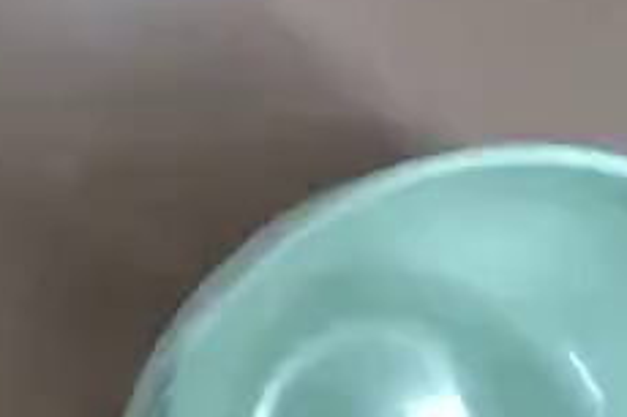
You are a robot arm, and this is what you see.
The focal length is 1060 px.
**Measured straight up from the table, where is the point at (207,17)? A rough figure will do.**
0 cm

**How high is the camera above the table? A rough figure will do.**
22 cm

